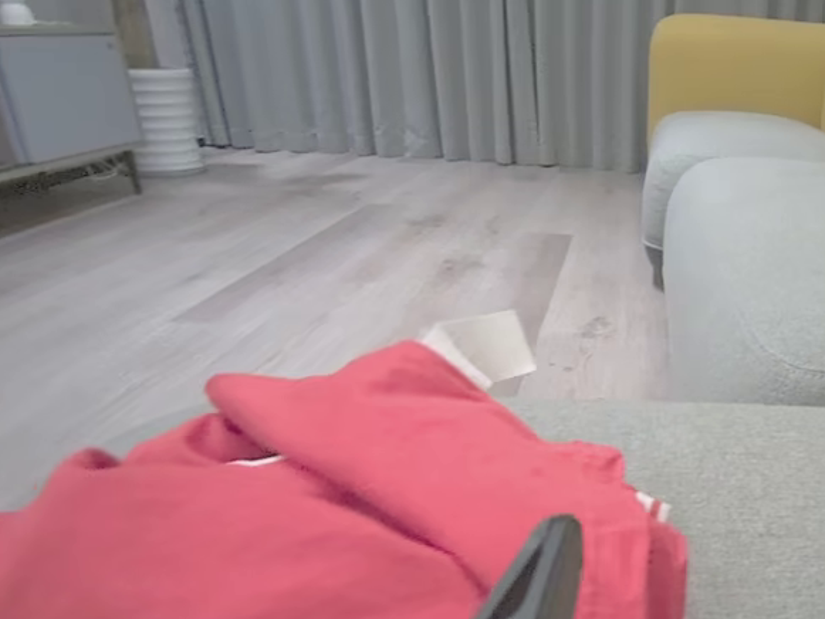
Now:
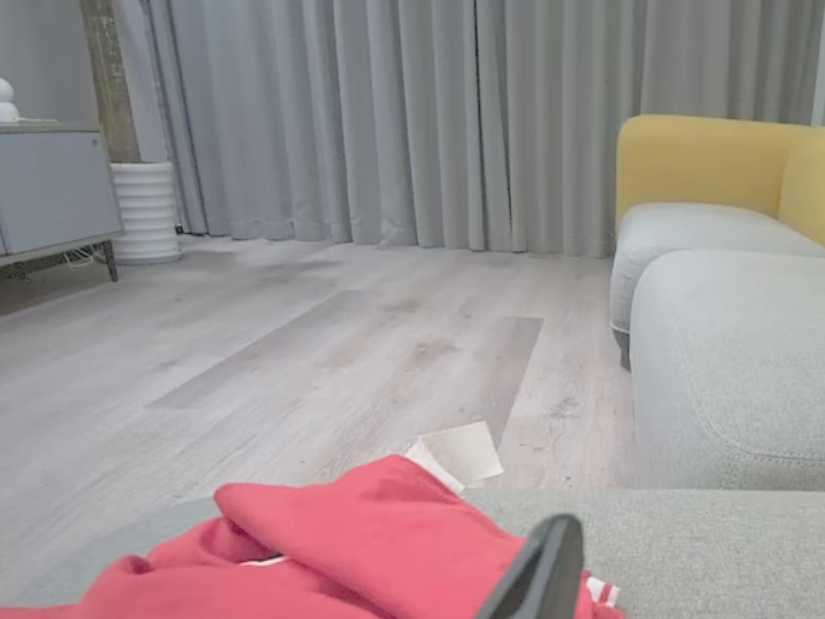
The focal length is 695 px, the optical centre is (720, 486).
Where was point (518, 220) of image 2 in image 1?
[547, 132]
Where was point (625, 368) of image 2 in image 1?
[658, 286]
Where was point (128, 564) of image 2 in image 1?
[87, 458]
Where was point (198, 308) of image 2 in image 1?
[221, 222]
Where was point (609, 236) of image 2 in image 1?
[642, 149]
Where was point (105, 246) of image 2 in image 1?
[127, 157]
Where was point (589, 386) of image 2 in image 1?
[621, 305]
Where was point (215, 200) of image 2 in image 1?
[236, 110]
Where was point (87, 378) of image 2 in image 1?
[112, 291]
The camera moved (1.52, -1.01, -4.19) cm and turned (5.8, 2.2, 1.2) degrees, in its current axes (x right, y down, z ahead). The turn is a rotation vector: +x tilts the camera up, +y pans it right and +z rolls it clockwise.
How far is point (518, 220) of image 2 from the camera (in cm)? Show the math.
Same point in image 1: (547, 132)
Lens distortion: small
Without the rotation = (547, 132) rotated by (-5.8, -2.2, -1.2) degrees = (520, 217)
Shift in y = 217 - 220 = -3 px, too small to triangulate
Depth ≈ 343.3 cm
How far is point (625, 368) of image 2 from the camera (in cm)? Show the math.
Same point in image 1: (658, 286)
Lens distortion: small
Without the rotation = (658, 286) rotated by (-5.8, -2.2, -1.2) degrees = (629, 361)
Shift in y = 361 - 368 = -7 px, too small to triangulate
Depth ≈ 184.8 cm
